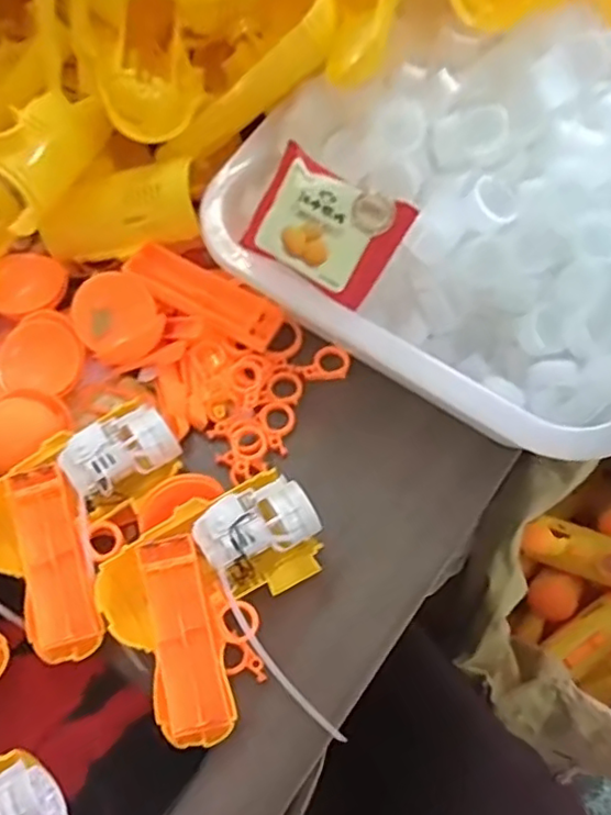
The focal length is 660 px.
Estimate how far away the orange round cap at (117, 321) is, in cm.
44.4
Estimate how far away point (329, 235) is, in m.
0.36
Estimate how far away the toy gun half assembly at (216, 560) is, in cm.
37.7
